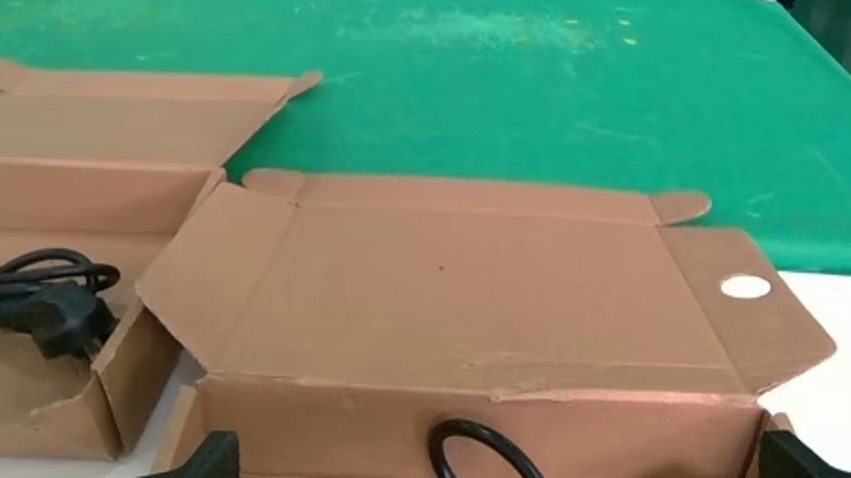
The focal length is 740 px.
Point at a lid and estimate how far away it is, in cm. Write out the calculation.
Pixel: (315, 279)
Endpoints: (150, 269), (801, 305)
Size in the image = sqrt((801 - 150)^2 + (305 - 269)^2) = 652 px
Physical size ≈ 31.7 cm
Distance from the camera = focal length * physical size / size in the image = 740 * 31.7 / 652 = 36.0 cm
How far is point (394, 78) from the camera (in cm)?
67.1
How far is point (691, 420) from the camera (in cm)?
31.0
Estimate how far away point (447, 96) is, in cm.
63.6
